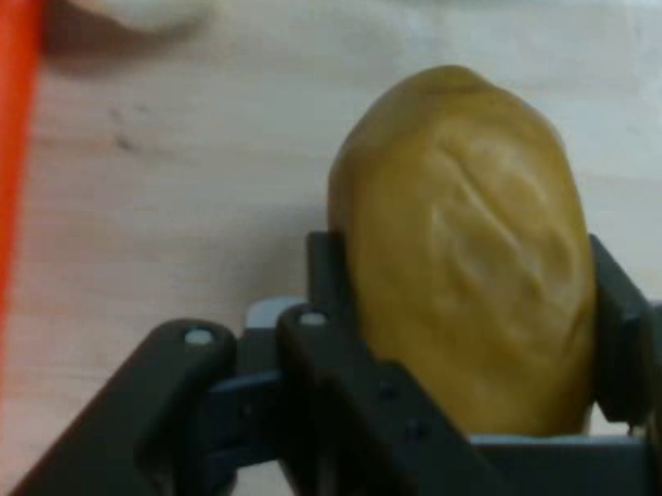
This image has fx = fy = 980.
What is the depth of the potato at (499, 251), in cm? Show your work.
Real span: about 3.9 cm
Endpoints: (353, 294), (587, 227)
Apparent span = sqrt((587 - 353)^2 + (294 - 227)^2) = 243 px
Distance = focal length * real span / apparent span = 980 * 3.9 / 243 = 15.7 cm
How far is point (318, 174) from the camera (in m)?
0.27
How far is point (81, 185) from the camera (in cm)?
26.8
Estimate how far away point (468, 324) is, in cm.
14.9
